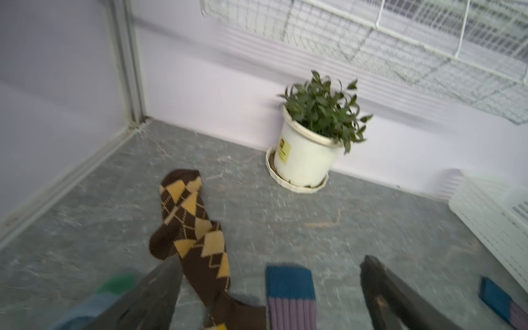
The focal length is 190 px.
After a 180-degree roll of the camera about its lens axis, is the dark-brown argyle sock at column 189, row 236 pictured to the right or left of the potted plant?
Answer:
right
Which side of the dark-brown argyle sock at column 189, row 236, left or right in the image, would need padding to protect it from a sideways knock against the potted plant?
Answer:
right
